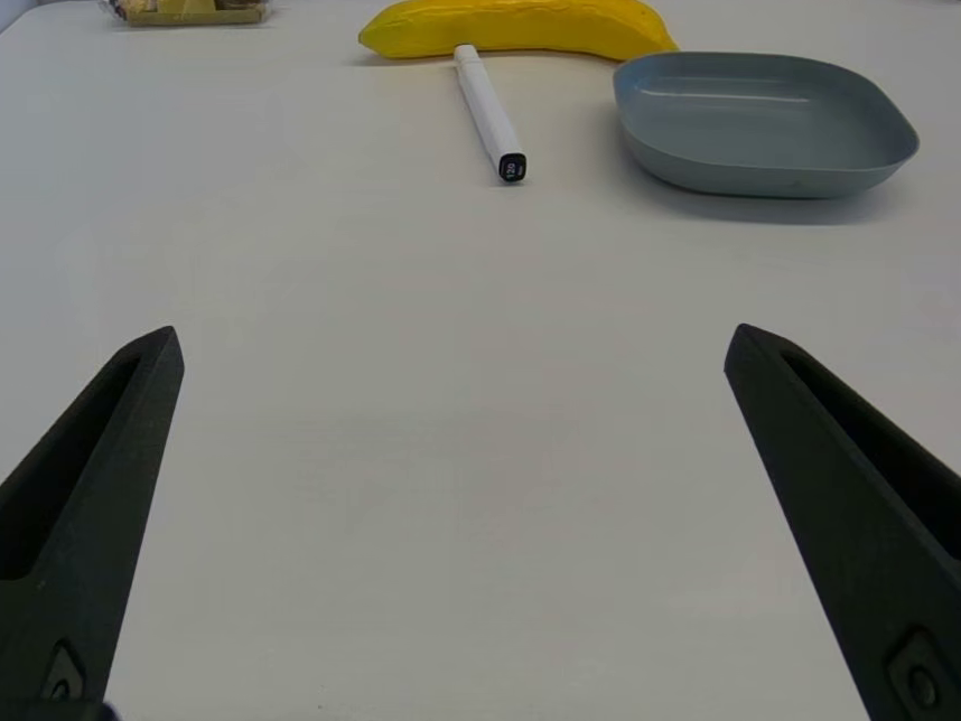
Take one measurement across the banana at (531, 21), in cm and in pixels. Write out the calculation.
Physical span ≈ 18.0 cm
Endpoints: (372, 20), (662, 23)
Span in pixels = √((662 − 372)² + (23 − 20)²) = 290 px
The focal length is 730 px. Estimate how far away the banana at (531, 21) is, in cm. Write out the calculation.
Distance from the camera = focal length × physical span ÷ span in pixels = 730 × 18.0 ÷ 290 = 45.3 cm
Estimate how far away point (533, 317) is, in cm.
28.3
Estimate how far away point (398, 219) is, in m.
0.34
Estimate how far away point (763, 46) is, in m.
0.48
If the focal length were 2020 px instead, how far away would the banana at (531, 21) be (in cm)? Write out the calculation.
Distance from the camera = focal length × physical span ÷ span in pixels = 2020 × 18.0 ÷ 290 = 125.4 cm
